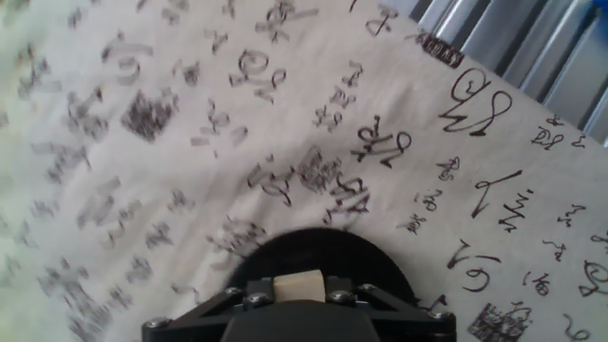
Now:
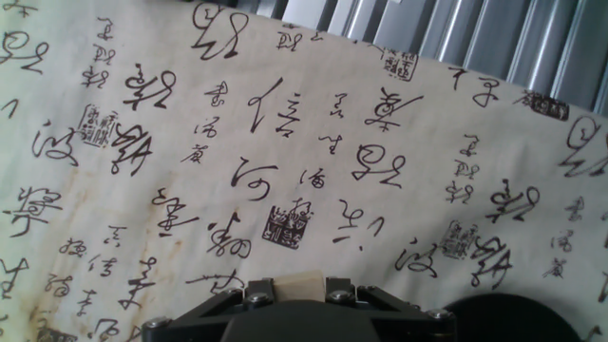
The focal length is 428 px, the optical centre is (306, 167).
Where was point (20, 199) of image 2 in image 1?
out of view
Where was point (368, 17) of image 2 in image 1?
out of view
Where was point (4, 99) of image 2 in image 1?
out of view
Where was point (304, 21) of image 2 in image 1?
out of view
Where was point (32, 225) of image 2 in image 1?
out of view
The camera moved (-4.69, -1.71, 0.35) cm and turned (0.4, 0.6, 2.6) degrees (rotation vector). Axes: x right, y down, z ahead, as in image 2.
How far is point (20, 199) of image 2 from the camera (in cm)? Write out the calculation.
Same point in image 1: out of view, so can't triangulate
Depth by eye ≈ 34.3 cm
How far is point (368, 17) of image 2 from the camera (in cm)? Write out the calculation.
Same point in image 1: out of view, so can't triangulate
Depth by eye ≈ 36.5 cm
